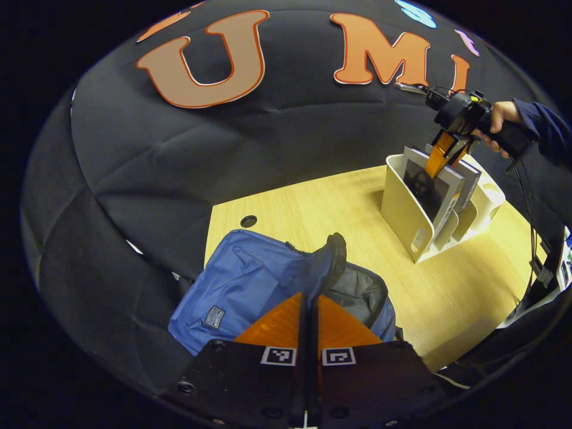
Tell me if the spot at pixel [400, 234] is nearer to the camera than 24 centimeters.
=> No
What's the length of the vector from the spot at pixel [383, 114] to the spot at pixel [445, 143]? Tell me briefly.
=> Approximately 39.1 centimeters.
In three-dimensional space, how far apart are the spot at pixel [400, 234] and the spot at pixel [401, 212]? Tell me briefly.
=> roughly 7.7 centimeters
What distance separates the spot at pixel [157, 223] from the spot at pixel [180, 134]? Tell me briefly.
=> It's about 36.5 centimeters.
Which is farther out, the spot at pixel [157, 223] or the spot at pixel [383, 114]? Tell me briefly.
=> The spot at pixel [157, 223] is further.
